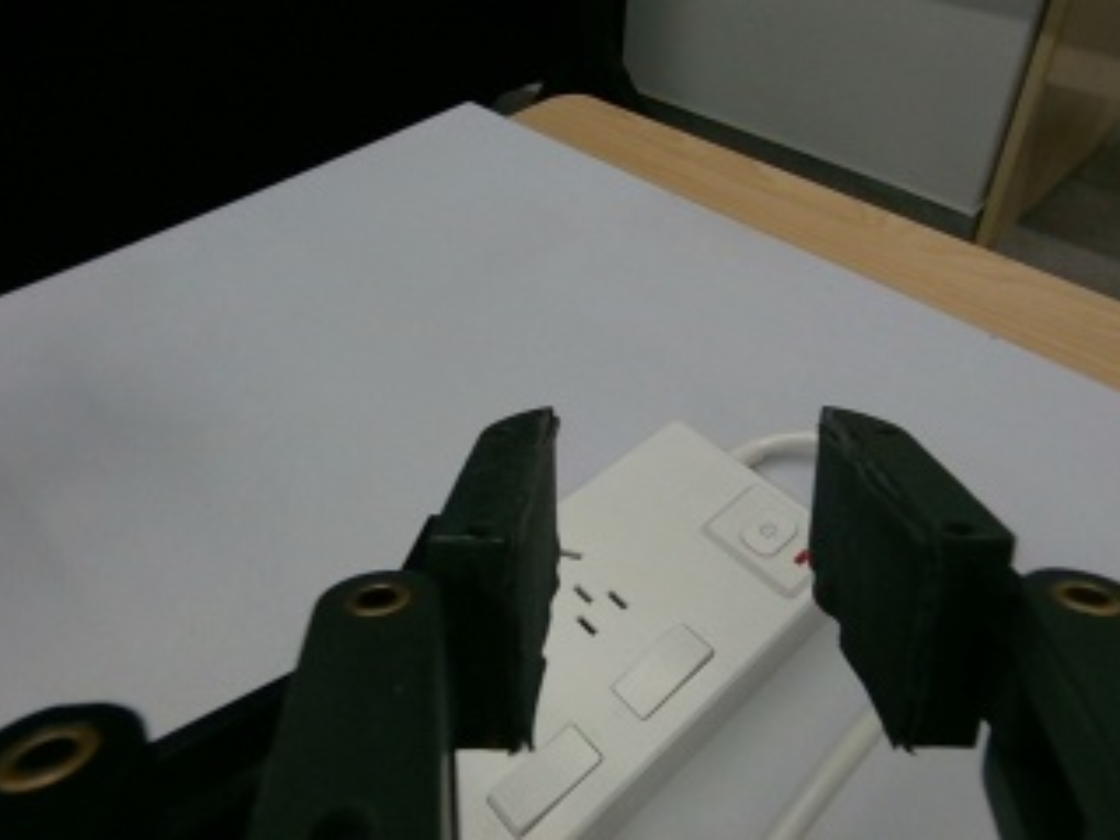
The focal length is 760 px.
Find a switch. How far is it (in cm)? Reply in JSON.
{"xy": [677, 656], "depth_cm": 22.0}
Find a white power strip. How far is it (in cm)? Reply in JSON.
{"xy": [680, 607], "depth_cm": 23.2}
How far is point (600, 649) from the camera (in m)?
0.223
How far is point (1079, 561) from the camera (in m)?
0.266
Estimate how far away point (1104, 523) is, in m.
0.276
